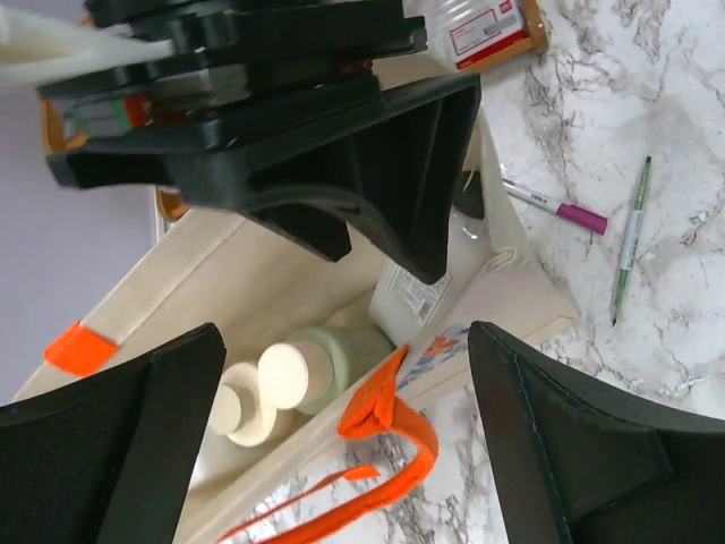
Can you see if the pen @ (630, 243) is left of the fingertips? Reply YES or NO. NO
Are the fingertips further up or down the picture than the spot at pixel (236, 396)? Up
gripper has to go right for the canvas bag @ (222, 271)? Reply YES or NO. NO
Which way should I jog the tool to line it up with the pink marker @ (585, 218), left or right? Right
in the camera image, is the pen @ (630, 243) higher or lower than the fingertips Higher
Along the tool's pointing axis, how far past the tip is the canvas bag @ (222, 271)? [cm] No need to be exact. 11 cm
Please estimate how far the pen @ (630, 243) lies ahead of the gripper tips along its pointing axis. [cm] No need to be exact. 16 cm
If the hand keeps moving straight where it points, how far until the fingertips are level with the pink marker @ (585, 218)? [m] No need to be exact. 0.19 m
